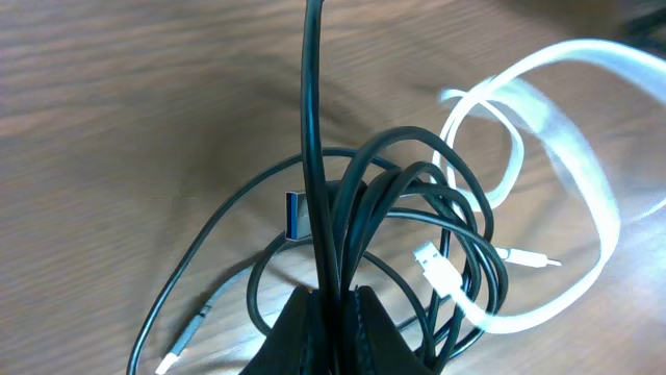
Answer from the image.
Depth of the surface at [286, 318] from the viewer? 7.1 centimeters
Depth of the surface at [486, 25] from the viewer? 29.6 centimeters
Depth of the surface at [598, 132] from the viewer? 30.1 centimeters
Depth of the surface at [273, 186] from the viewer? 24.3 centimeters
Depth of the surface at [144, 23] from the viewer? 24.4 centimeters
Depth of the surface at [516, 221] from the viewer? 27.4 centimeters
